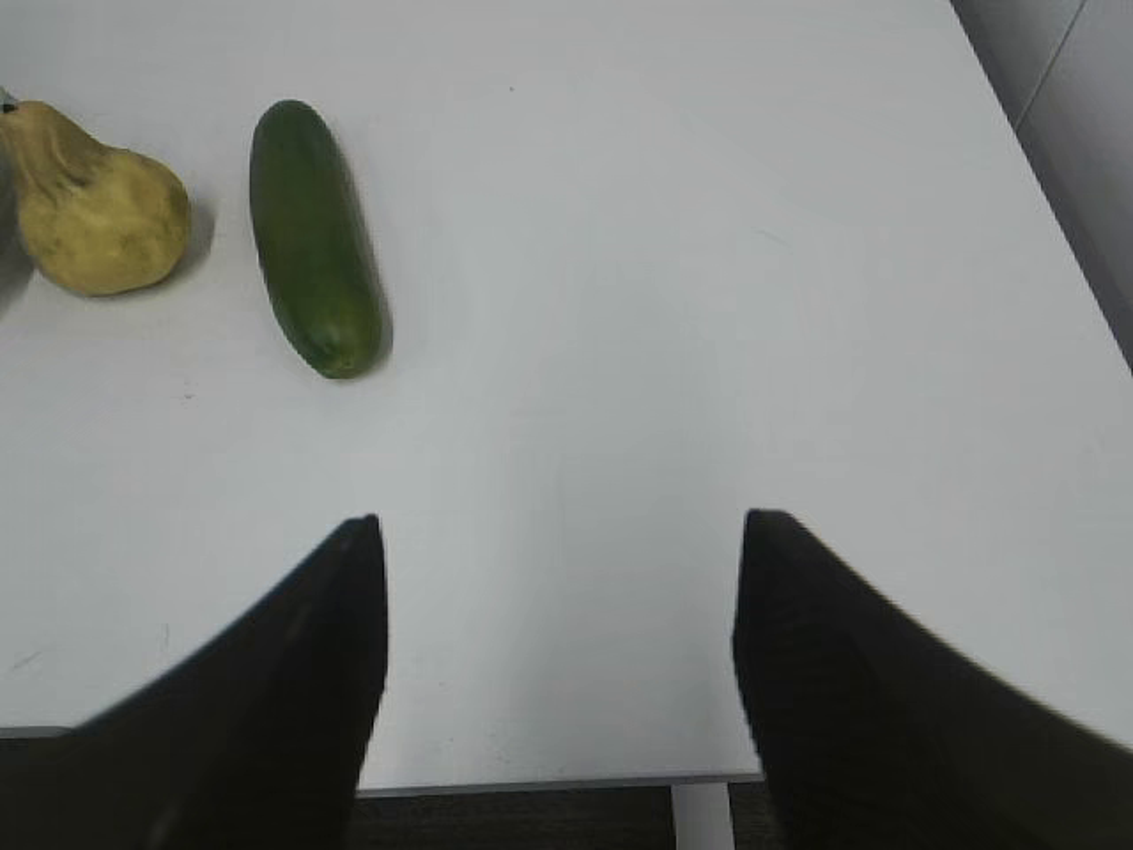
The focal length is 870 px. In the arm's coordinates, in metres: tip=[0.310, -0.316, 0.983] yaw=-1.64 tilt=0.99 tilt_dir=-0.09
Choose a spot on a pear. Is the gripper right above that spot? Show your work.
Pear: at (98, 213)
Going straight down, the gripper lands at: (536, 801)
Error right in the picture ≈ -0.189 m
Error up in the picture ≈ 0.231 m
Picture right, in the arm's axes = (cos(yaw), sin(yaw)) = (cos(-1.64), sin(-1.64)) = (-0.069, -0.998)
Picture up, in the arm's axes = (-sin(yaw), cos(yaw)) = (0.998, -0.069)
Move = error right × picture right + error up × picture up = -0.189 × (-0.069, -0.998) + 0.231 × (0.998, -0.069) = (0.244, 0.173) m
Goal = tip + move = (0.310, -0.316) + (0.244, 0.173) = (0.554, -0.143) m
Length of the move = √(0.244² + 0.173²) = 0.299 m
Lined up (within 0.02 m)? 0.299 ≥ 0.02, so no
